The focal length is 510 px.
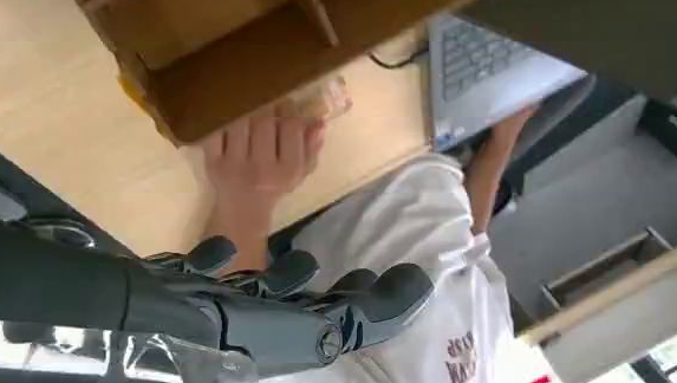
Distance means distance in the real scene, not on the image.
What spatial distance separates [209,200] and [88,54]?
0.228 meters

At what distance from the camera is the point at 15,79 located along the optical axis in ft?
1.062

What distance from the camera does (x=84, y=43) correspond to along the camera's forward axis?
1.075ft

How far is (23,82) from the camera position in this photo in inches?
12.89

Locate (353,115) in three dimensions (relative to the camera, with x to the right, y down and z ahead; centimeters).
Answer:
(1.5, -8.3, 56.0)

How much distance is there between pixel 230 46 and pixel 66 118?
17.5cm

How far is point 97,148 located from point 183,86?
179 millimetres

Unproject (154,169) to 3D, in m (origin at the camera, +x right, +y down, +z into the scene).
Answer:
(-0.172, -0.020, 0.460)

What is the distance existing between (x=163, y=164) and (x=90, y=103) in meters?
0.105

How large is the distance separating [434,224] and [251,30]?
58.0 centimetres

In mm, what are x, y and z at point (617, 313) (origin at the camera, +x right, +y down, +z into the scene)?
(1352, 594, 2710)

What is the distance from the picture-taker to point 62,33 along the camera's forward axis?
1.032ft

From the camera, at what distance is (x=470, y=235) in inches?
34.38

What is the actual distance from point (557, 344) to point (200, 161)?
2717 millimetres

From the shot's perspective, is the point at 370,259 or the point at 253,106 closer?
the point at 253,106

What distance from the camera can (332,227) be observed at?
783 millimetres

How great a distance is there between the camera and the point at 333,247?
0.772 metres

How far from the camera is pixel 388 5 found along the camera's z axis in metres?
0.272

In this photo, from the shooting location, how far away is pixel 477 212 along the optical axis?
2.999 ft
